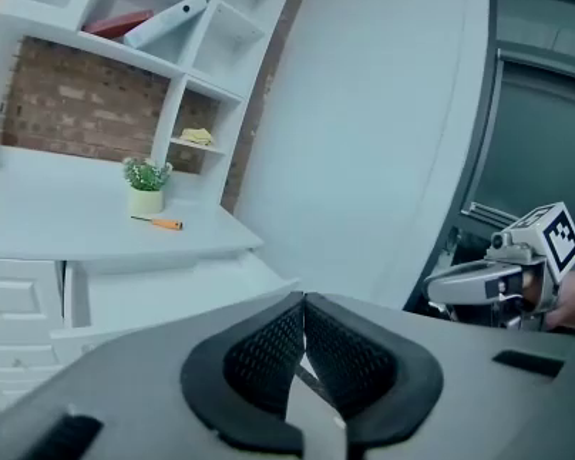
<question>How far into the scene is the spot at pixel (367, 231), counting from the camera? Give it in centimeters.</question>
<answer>86.0 cm</answer>
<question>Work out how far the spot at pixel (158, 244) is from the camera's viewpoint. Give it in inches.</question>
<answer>22.1 in</answer>
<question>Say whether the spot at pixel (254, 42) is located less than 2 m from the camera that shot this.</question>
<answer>yes</answer>
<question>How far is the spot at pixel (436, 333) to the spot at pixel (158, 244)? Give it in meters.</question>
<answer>0.642 m</answer>
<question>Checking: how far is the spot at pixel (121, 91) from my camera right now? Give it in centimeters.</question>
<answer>71.0 cm</answer>
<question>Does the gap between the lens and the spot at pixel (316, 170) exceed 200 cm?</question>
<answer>no</answer>
